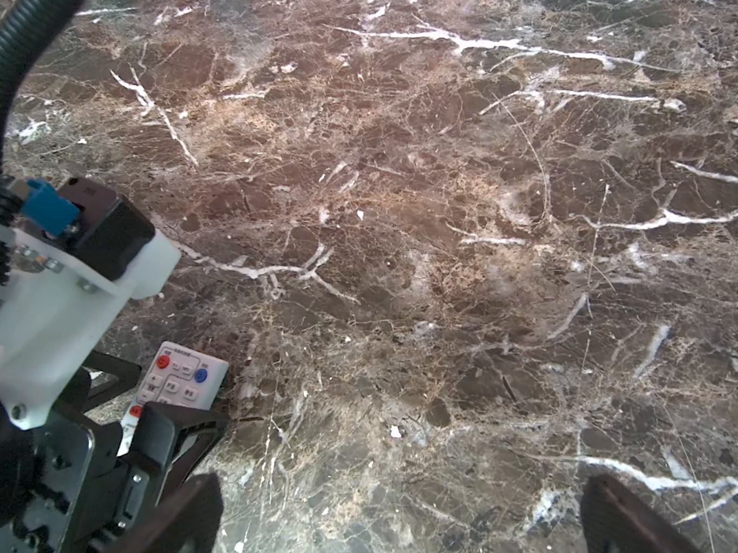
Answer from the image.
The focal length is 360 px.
Where does the remote control sit laterally compared with the fingertips? Give it in cm. Digits only. Use signs: + is right.
=> -14.4
Looking down the gripper's axis, how far ahead of the tips is the remote control? Give it in cm. Digits only.
=> 13.6
